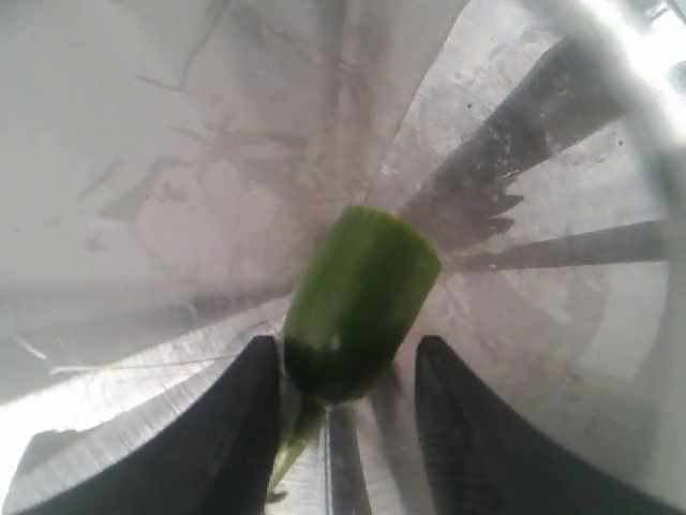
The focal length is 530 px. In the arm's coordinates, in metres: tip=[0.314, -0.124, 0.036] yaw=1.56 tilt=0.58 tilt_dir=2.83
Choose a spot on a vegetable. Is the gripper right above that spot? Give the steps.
Vegetable: at (359, 302)
Spot straight below the gripper: (348, 374)
Offset right in the image ~ 0.001 m
Offset up in the image ~ 0.016 m
Image right, in the arm's axes = (cos(yaw), sin(yaw)) = (cos(1.56), sin(1.56)) = (0.011, 1.000)
Image up, in the arm's axes = (-sin(yaw), cos(yaw)) = (-1.000, 0.011)
Move = offset right * image right + offset up * image up = 0.001 * (0.011, 1.000) + 0.016 * (-1.000, 0.011) = (-0.016, 0.001) m
Goal = tip + move = (0.314, -0.124) + (-0.016, 0.001) = (0.298, -0.123) m
Distance to move = sqrt((-0.016)**2 + 0.001**2) = 0.016 m
Lined up (within 0.02 m)? 0.016 < 0.02, so yes
